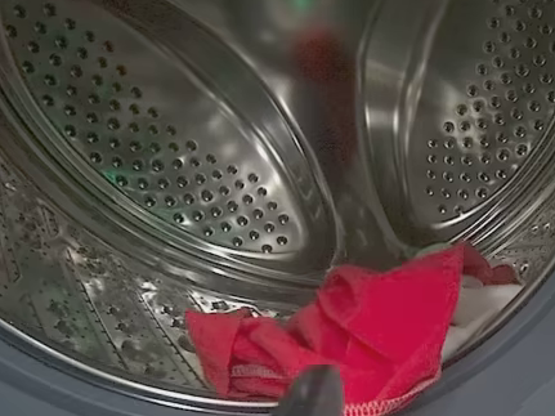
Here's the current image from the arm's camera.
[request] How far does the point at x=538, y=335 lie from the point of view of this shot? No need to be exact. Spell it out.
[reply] twenty-three centimetres
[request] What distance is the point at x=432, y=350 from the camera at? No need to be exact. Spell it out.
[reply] twenty-six centimetres
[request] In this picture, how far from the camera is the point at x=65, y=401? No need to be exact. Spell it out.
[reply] thirty-one centimetres
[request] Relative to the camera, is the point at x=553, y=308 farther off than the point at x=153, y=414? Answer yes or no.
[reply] no
